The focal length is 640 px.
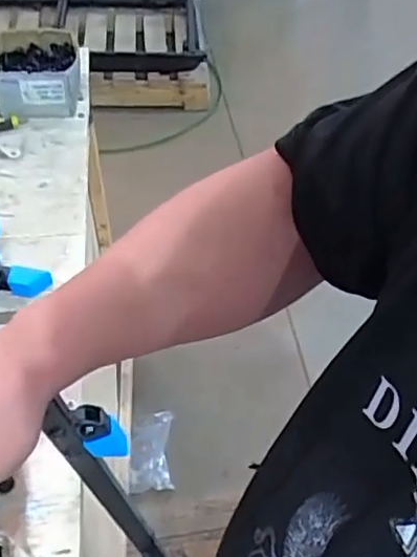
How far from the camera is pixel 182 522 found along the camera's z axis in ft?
4.817

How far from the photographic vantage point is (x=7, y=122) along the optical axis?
3.930ft

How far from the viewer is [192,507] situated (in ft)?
4.868

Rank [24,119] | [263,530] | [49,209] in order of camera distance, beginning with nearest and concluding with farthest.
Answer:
[263,530] < [49,209] < [24,119]

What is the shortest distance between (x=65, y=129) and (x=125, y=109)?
1674mm

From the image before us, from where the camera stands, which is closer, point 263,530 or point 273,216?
point 263,530

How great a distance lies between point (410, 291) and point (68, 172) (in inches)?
34.89

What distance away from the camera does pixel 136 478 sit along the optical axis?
1475mm

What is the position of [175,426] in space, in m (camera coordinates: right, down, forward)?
(-0.078, 0.350, 1.504)

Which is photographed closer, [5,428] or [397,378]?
[397,378]

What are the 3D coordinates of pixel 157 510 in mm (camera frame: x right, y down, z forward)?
(-118, 537, 1467)

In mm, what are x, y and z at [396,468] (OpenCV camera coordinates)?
(84, 85, 278)

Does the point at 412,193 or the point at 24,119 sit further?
the point at 24,119

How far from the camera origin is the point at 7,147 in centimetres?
117.0

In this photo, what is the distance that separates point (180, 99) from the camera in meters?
2.642

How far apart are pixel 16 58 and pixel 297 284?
1.020 m

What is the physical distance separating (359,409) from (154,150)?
7.339ft

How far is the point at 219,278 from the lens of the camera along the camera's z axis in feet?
1.410

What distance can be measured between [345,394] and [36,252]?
72.5 cm

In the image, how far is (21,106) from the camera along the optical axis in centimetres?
119.2

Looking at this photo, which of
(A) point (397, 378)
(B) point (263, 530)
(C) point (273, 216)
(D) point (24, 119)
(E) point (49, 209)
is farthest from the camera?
(D) point (24, 119)

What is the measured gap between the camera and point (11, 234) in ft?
3.277

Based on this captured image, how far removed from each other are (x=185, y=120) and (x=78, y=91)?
4.490ft
